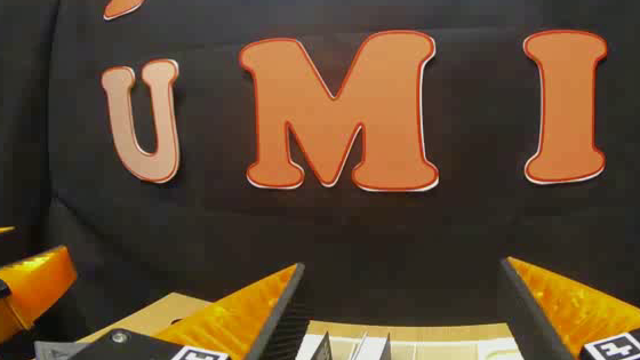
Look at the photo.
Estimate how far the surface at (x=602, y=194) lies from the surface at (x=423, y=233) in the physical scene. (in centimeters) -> 34.1 centimeters
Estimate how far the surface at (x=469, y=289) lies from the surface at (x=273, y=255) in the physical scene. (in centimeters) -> 39.9 centimeters
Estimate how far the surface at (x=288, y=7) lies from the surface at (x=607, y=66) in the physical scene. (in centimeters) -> 58.6 centimeters
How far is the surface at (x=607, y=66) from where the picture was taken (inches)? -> 17.5 inches
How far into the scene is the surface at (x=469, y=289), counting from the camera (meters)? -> 0.647 meters
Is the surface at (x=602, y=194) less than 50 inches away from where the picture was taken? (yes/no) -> yes
